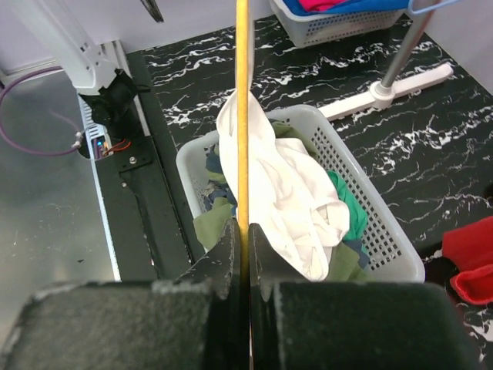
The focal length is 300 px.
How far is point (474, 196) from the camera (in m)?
0.565
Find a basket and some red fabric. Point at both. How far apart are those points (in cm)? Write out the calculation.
Basket: at (394, 258), depth ≈ 43.6 cm
Red fabric: at (473, 285), depth ≈ 37.5 cm
Offset across the image ≈ 7.3 cm
Depth offset = 43.6 − 37.5 = 6.1 cm
Total distance = √(offset across the image² + depth offset²) = √(7.3² + 6.1²) = 9.5 cm
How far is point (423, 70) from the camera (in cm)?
71.8
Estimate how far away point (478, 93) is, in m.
0.681
